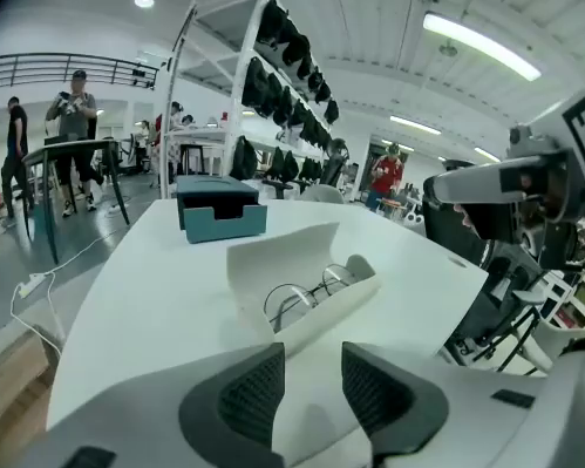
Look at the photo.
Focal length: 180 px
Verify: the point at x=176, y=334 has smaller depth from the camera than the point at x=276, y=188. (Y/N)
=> Y
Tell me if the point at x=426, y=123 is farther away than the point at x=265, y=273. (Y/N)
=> Y
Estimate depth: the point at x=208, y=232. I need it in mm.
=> 265 millimeters
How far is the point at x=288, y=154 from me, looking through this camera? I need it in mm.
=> 1402 millimeters
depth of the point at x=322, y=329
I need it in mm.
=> 143 millimeters
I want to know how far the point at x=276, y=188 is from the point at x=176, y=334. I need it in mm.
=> 1293 millimeters
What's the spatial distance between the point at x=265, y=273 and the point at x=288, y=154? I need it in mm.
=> 1396 millimeters
